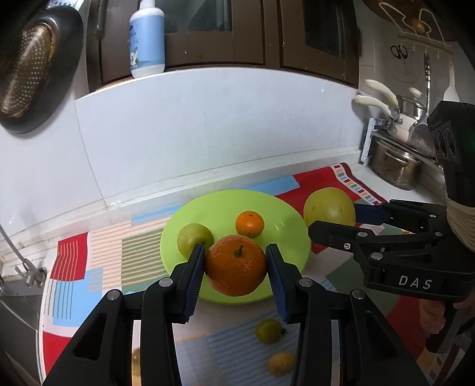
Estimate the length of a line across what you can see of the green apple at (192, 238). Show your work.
Actual size ≈ 4.6 cm
Endpoints: (177, 246), (210, 231)
Apparent size = √((210 − 177)² + (246 − 231)²) = 36 px
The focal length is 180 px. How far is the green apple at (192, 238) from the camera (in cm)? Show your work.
Depth = focal length × actual size ÷ apparent size = 180 × 4.6 ÷ 36 = 23.0 cm
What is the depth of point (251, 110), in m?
0.301
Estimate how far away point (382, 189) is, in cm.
38.2
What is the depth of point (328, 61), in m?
0.353
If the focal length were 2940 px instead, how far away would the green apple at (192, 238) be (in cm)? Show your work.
Depth = focal length × actual size ÷ apparent size = 2940 × 4.6 ÷ 36 = 375.7 cm
